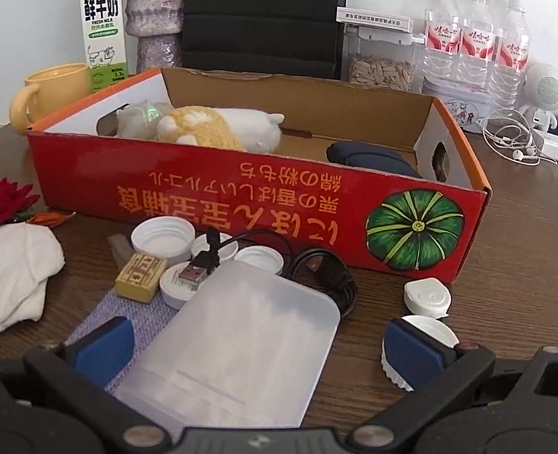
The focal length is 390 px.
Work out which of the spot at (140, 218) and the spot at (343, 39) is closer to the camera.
the spot at (140, 218)
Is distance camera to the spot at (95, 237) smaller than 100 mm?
no
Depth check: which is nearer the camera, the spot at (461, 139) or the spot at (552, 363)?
the spot at (552, 363)
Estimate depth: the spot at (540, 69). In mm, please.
around 503 mm
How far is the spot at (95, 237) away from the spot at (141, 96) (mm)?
around 204 mm
